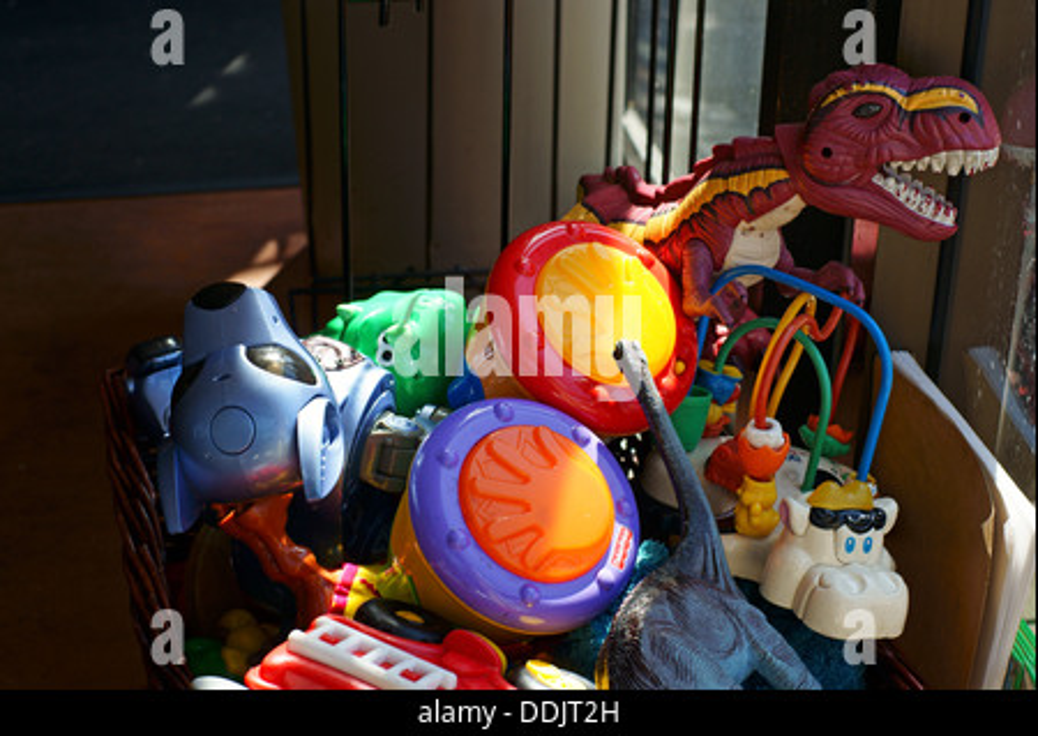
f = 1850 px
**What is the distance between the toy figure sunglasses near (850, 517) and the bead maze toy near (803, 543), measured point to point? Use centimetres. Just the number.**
3.3

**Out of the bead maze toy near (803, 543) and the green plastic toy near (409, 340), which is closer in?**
bead maze toy

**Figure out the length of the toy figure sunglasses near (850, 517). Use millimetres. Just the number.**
44

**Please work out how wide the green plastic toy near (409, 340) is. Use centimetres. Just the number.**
9.7

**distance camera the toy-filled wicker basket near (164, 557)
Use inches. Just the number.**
48.4

